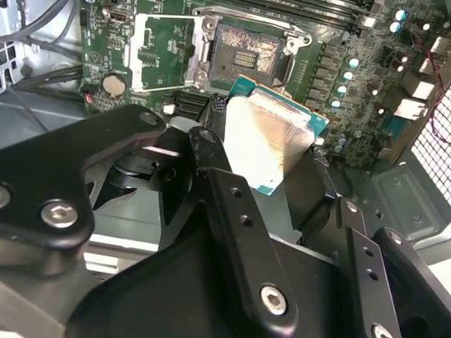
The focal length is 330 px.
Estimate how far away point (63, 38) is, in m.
0.296
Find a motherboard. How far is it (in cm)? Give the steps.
Location: (322, 31)
Edge pixels: (83, 65), (425, 65)
Size in the image = 425 - 83 = 342 px
Actual size: about 30.0 cm
Distance = focal length * actual size / size in the image = 330 * 30.0 / 342 = 28.9 cm
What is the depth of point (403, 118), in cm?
30.5
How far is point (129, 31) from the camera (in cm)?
27.8
